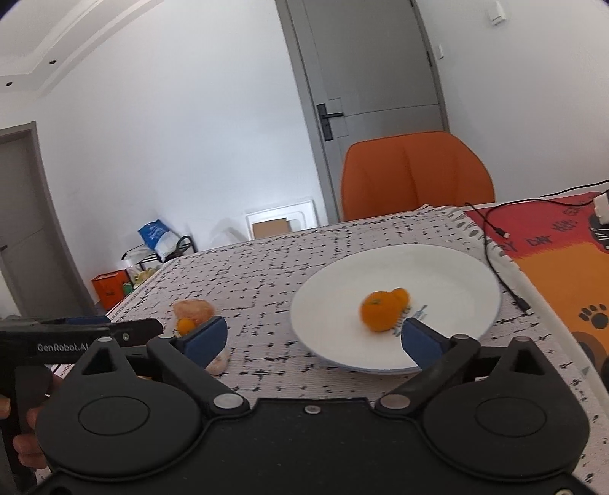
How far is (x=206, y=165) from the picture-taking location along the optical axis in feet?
5.866

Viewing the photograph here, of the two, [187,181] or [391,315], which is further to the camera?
[187,181]

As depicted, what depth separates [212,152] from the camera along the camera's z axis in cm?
175.0

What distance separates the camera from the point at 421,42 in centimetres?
132.7

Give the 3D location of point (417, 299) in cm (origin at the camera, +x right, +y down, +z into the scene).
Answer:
(11.3, 5.2, 29.0)

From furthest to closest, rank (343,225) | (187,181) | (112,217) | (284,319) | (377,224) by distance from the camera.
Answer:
(112,217)
(187,181)
(343,225)
(377,224)
(284,319)

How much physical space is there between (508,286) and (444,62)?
62.99 inches

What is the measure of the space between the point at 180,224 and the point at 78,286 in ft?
4.409

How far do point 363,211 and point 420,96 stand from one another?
1234mm

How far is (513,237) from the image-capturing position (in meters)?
0.376

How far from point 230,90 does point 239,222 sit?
2.987 ft

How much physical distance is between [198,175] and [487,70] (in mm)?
1838

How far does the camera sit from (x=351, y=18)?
131.4 cm

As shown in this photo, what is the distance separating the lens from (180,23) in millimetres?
1375

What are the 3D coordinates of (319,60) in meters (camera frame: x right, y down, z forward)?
(0.044, -1.165, 1.448)

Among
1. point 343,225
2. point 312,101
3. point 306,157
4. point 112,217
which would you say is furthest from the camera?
point 112,217

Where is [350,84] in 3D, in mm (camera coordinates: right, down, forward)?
(229, -1008, 1496)

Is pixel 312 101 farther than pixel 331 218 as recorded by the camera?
No

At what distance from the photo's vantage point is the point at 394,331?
255 mm

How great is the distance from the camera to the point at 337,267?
1.118 ft

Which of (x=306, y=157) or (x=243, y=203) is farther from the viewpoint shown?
(x=243, y=203)

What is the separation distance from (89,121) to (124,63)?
23.42 inches

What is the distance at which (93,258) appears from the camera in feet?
7.148
